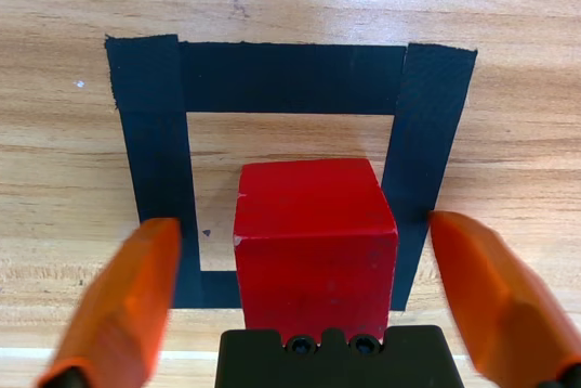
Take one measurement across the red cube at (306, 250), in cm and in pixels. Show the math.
Actual span ≈ 3.9 cm
Opposite edges: (235, 253), (396, 247)
Span in pixels = √((396 - 235)² + (253 - 247)²) = 161 px
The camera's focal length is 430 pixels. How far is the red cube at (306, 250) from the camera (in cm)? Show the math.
Depth = focal length × actual span / span in pixels = 430 × 3.9 / 161 = 10.4 cm
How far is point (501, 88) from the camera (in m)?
0.123
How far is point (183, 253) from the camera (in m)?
0.155
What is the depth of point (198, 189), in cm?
14.1
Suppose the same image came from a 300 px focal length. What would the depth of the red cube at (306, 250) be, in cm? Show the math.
Depth = focal length × actual span / span in pixels = 300 × 3.9 / 161 = 7.3 cm
